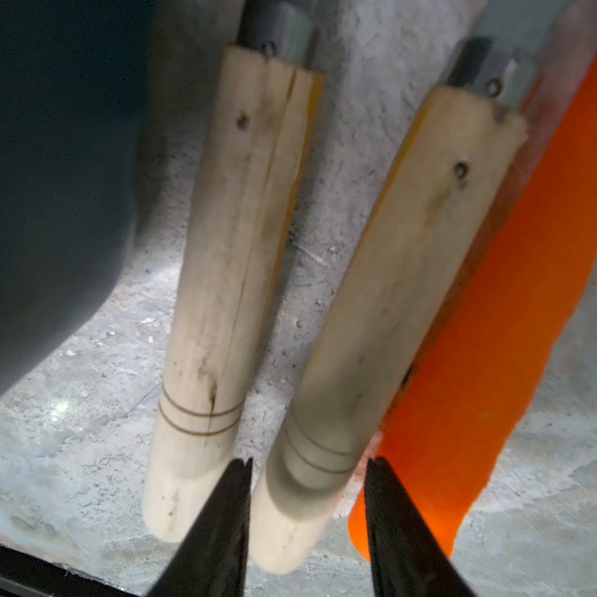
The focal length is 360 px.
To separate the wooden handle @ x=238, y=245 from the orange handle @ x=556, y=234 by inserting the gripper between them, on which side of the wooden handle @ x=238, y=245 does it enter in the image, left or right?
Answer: right
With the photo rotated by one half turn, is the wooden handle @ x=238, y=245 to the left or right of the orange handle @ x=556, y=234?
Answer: right
